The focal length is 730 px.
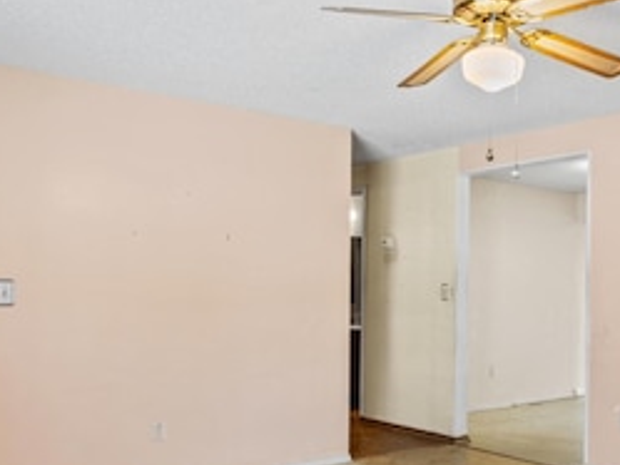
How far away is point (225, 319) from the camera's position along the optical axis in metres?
4.82

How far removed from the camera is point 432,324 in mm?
5940

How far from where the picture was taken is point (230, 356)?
4.81 meters

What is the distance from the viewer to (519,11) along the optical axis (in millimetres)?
2588

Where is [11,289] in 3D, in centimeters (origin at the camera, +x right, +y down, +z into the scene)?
(-152, 33, 418)

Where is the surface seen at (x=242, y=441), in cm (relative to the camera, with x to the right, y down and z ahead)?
(-41, 138, 479)

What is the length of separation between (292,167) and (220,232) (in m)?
0.69

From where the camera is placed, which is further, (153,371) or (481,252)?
(481,252)

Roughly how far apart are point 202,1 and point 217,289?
206cm

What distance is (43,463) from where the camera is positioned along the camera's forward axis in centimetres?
415

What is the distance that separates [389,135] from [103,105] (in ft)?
6.64

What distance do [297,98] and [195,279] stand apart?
129 cm

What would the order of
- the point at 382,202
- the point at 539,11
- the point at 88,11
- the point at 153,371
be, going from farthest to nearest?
the point at 382,202, the point at 153,371, the point at 88,11, the point at 539,11

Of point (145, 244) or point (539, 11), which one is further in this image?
point (145, 244)

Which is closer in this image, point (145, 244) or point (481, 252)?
point (145, 244)

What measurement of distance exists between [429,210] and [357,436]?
6.55 feet

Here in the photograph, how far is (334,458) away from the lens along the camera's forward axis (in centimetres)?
510

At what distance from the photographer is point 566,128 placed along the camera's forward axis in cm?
494

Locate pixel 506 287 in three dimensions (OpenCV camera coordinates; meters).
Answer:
(2.03, 0.57, 7.20)

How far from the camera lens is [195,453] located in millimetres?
4616

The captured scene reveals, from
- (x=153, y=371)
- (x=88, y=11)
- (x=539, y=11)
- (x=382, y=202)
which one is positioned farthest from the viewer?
(x=382, y=202)

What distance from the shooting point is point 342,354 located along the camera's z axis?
5224 millimetres

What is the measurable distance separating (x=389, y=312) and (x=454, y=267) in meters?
0.91
